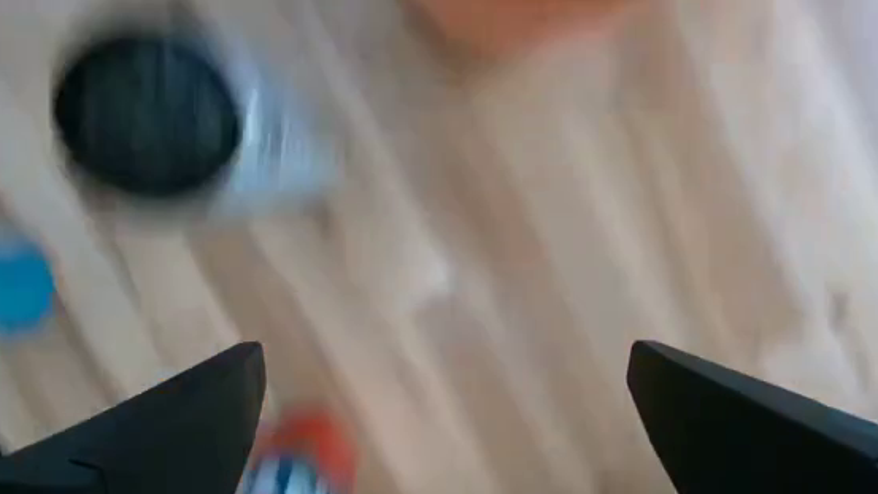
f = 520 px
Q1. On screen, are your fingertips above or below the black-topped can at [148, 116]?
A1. below

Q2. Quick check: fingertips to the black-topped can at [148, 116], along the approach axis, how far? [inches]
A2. 2.0 inches

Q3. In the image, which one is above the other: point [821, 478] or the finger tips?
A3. the finger tips

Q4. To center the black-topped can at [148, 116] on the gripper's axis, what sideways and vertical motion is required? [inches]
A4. 3.2 inches left / 1.8 inches up

